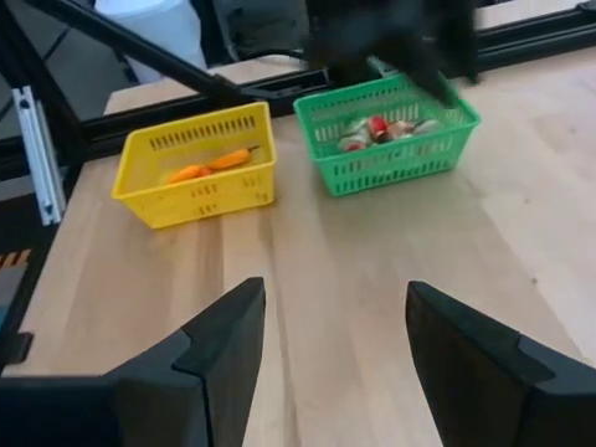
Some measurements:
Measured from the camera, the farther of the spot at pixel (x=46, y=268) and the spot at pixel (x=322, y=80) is the spot at pixel (x=322, y=80).
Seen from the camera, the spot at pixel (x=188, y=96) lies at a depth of fifty-four centimetres.
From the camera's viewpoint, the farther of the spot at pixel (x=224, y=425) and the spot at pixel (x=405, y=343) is the spot at pixel (x=405, y=343).
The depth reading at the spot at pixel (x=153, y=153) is forty-five centimetres.
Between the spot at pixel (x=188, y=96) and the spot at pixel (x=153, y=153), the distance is thirteen centimetres.
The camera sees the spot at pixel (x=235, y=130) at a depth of forty-four centimetres.
